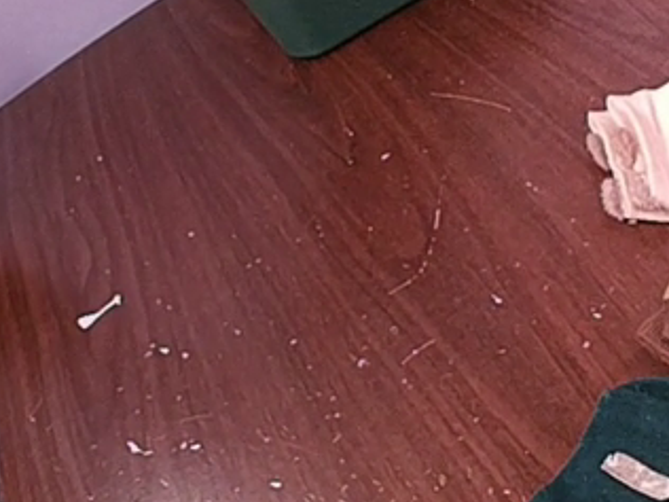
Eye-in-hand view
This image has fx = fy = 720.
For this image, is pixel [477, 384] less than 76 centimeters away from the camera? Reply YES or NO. YES
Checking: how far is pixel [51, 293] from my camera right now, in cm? 44.6
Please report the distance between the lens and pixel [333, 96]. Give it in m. 0.461
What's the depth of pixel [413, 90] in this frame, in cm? 43.7
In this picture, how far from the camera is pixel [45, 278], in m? 0.459
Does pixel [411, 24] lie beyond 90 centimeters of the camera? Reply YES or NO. NO
